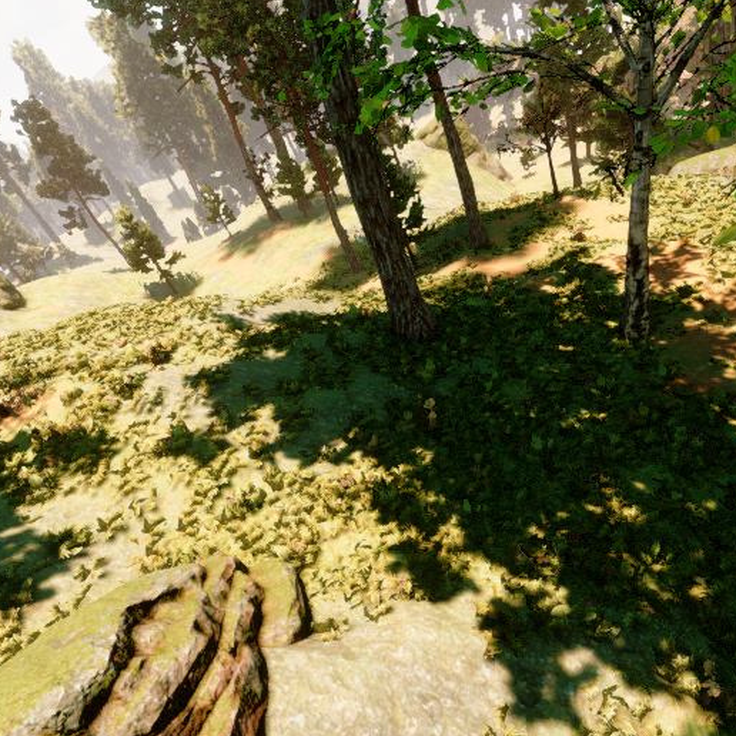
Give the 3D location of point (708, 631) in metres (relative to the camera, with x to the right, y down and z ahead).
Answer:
(4.39, 3.41, 5.82)

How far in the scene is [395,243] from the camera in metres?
12.0

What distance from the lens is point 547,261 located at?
715 inches

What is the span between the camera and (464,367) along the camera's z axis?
11.8 metres

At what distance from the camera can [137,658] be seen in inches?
170

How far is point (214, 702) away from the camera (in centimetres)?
443

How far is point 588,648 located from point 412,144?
57.3 metres

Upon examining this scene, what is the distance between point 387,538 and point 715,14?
9.97 meters

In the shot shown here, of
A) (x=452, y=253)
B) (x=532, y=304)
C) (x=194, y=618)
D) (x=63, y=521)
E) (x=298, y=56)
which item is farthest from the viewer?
(x=298, y=56)

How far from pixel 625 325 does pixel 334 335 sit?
295 inches

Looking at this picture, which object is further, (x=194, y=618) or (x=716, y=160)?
(x=716, y=160)

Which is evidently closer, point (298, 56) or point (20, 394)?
point (20, 394)

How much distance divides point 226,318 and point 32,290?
38.8m

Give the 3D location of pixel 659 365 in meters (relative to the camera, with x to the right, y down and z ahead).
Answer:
(6.26, -0.01, 10.03)

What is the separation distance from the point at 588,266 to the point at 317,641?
13854 millimetres

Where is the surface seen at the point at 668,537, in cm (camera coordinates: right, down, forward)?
(451, 256, 685)

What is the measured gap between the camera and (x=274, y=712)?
4803mm

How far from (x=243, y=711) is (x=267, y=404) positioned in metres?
6.68

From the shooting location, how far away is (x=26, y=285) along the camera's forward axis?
4236 centimetres

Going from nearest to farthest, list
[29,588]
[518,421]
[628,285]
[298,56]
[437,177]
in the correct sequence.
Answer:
[29,588], [518,421], [628,285], [298,56], [437,177]

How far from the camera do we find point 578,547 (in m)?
6.79

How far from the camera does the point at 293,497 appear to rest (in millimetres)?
8147

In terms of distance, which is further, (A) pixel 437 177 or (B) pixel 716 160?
(A) pixel 437 177
